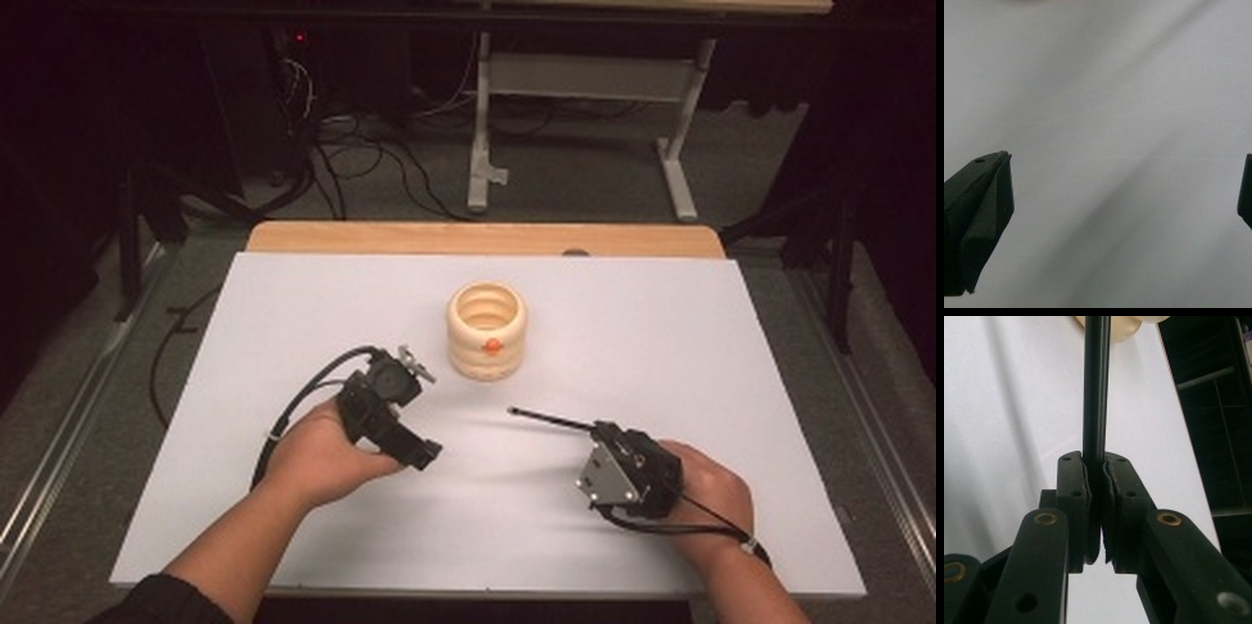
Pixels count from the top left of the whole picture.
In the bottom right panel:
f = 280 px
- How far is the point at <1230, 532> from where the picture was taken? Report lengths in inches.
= 71.3
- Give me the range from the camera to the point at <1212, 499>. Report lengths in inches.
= 64.3
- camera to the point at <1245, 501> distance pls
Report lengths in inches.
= 61.1
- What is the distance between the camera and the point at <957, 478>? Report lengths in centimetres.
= 10.5
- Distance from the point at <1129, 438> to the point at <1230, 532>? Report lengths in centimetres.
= 180.1
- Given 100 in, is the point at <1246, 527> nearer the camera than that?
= yes
